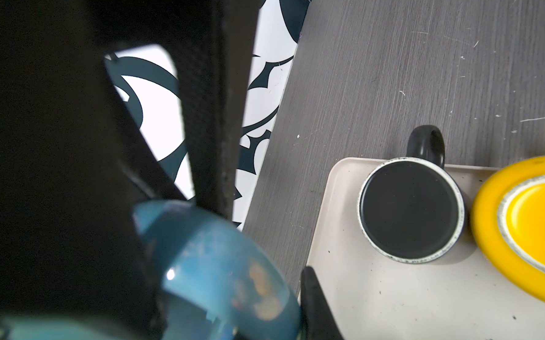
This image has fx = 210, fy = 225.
**whether the spot at pixel [319, 169] is farther from the viewer than the spot at pixel [499, 258]
Answer yes or no.**
yes

**whether the spot at pixel [424, 42] is farther from the viewer than the spot at pixel [167, 104]
Answer yes or no.**
no

**whether the spot at pixel [249, 203] is farther from the viewer than the spot at pixel [498, 95]
Answer yes or no.**
yes

**Depth to the spot at pixel [320, 267], please. A rough figure will do. Reply in plain English.**
The depth of the spot at pixel [320, 267] is 12 in.

